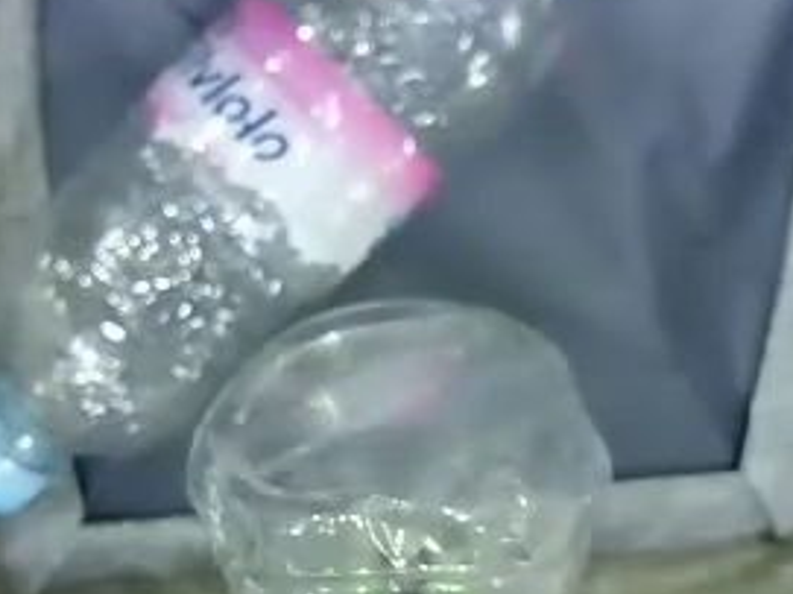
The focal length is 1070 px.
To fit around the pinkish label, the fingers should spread 2.9 centimeters.
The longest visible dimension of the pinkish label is 5.4 centimeters.
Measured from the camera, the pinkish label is 20.0 centimeters away.
